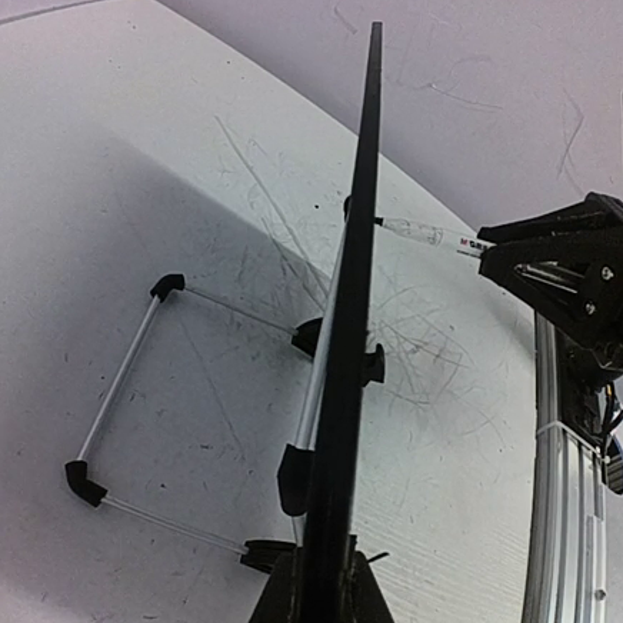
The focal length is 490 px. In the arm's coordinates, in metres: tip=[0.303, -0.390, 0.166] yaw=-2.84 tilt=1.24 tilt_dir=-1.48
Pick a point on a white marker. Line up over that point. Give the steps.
White marker: pixel (459, 243)
Going straight down, the gripper lands at: (156, 618)
Offset right in the image ≈ 0.075 m
Offset up in the image ≈ 0.153 m
Image right, in the arm's axes = (cos(yaw), sin(yaw)) = (cos(-2.84), sin(-2.84)) = (-0.955, -0.297)
Image up, in the arm's axes = (-sin(yaw), cos(yaw)) = (0.297, -0.955)
Move = offset right × image right + offset up × image up = 0.075 × (-0.955, -0.297) + 0.153 × (0.297, -0.955) = (-0.026, -0.168) m
Goal = tip + move = (0.303, -0.390) + (-0.026, -0.168) = (0.277, -0.558) m
Length of the move = √((-0.026)² + (-0.168)²) = 0.170 m
Already lined up (within 0.02 m)? 0.170 ≥ 0.02, so no
